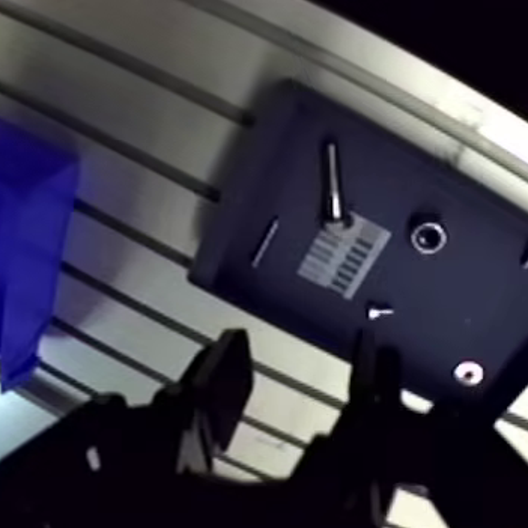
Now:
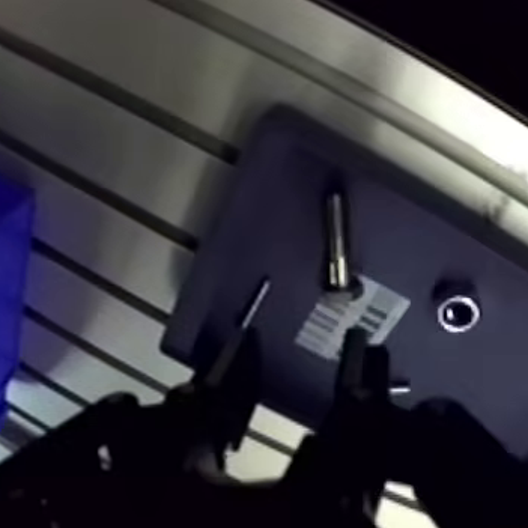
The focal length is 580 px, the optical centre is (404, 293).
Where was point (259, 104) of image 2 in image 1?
[270, 79]
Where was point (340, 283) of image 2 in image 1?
[334, 215]
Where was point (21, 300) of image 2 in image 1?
[60, 256]
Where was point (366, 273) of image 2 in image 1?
[354, 209]
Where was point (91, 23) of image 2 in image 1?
[136, 19]
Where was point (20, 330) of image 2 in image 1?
[56, 285]
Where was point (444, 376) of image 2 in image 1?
[420, 299]
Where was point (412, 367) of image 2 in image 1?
[394, 292]
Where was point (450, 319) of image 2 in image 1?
[422, 243]
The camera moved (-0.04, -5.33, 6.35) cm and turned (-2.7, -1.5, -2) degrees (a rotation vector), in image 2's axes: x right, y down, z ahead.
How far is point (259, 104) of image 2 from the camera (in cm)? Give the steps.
Match in image 1: (270, 79)
Lens distortion: too large to triangulate
Estimated depth ≈ 22.4 cm
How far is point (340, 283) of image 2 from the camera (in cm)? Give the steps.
Match in image 1: (334, 215)
Lens distortion: small
Corrected for the turn = (334, 215) rotated by (2.7, 1.5, 2) degrees = (352, 185)
Shift in y = 185 − 283 = -98 px
Pixels from centre = 185 − 293 = -108 px
Depth = (focal length × move down − pixels from centre × move ahead) / shift = (580 × (-5.33) − (-108) × 6.35) / (-98) = (-3091.4 − (-685.8)) / (-98) = -2405.6 / (-98) = 24.5 cm
